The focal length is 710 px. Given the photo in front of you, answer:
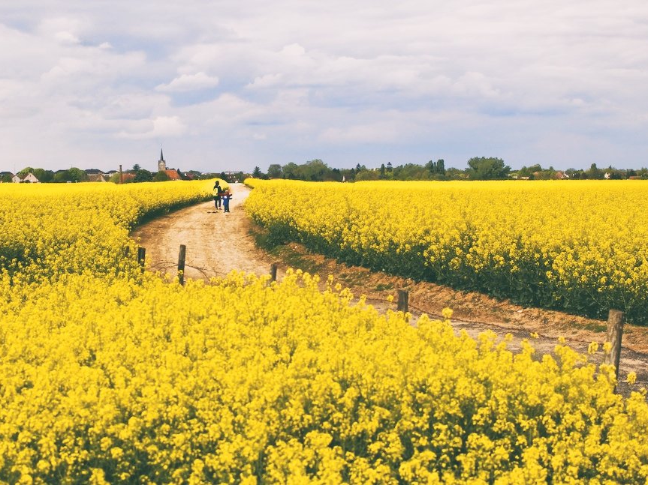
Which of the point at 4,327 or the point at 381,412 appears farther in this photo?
the point at 4,327

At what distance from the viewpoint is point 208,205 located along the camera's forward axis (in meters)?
49.7

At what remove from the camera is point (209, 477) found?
6.59 meters

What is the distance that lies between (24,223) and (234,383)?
20.0 m

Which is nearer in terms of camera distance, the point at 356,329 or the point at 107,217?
the point at 356,329

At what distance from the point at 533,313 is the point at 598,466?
11.7 m

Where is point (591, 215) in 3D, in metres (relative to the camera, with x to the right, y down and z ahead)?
(8.84, -0.89, 23.48)

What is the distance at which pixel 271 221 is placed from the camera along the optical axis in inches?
1256

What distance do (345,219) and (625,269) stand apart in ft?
38.9

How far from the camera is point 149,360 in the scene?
8.45 metres

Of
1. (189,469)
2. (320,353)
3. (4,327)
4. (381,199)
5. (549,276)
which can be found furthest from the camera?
(381,199)

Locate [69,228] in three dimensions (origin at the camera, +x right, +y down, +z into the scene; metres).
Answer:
(-8.22, -0.46, 23.17)

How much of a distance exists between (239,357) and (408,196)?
79.8 feet

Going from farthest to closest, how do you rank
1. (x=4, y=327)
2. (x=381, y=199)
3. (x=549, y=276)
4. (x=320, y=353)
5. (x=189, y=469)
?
1. (x=381, y=199)
2. (x=549, y=276)
3. (x=4, y=327)
4. (x=320, y=353)
5. (x=189, y=469)

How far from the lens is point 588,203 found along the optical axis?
98.8 ft

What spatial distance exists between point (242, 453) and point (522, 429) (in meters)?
3.07

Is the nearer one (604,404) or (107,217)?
(604,404)

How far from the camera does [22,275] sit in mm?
16389

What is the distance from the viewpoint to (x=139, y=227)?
121ft

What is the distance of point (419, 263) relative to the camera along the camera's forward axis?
22.0 metres

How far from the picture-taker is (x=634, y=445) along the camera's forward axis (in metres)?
7.03

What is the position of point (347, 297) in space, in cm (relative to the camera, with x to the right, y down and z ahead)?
(39, 91, 1190)

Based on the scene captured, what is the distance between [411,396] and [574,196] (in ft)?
98.9
